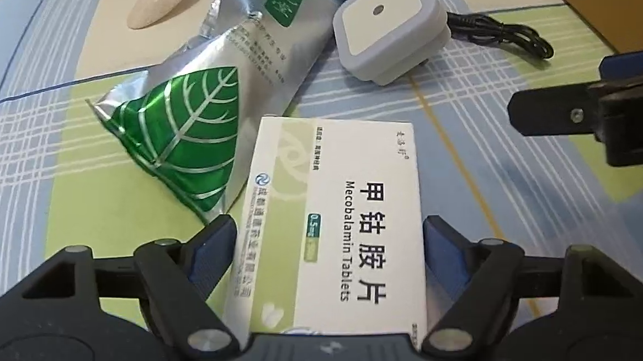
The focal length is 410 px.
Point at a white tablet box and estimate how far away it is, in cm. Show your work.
Location: (339, 213)
Opposite edges: (242, 222), (422, 233)
Size in the image = sqrt((422 - 242)^2 + (233 - 222)^2) = 180 px
Physical size ≈ 6.3 cm
Distance from the camera = focal length * physical size / size in the image = 410 * 6.3 / 180 = 14.3 cm
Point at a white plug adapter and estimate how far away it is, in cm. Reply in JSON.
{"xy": [389, 31], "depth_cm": 21.0}
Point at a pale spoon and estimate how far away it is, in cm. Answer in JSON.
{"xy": [163, 3], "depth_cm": 27.0}
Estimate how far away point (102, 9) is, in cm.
28.7
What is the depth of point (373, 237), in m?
0.137
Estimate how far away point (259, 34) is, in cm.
19.9
